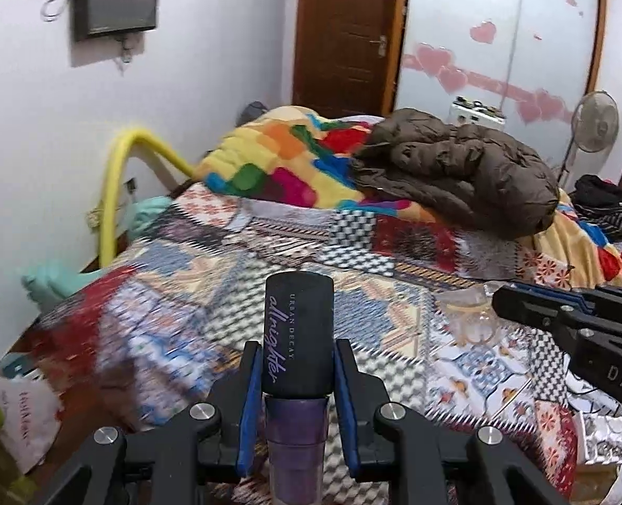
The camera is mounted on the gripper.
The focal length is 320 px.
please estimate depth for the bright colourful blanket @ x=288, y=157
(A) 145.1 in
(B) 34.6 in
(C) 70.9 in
B

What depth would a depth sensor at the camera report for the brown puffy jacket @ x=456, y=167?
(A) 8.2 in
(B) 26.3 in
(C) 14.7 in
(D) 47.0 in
B

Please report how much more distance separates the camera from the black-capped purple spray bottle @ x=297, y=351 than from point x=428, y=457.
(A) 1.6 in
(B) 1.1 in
A

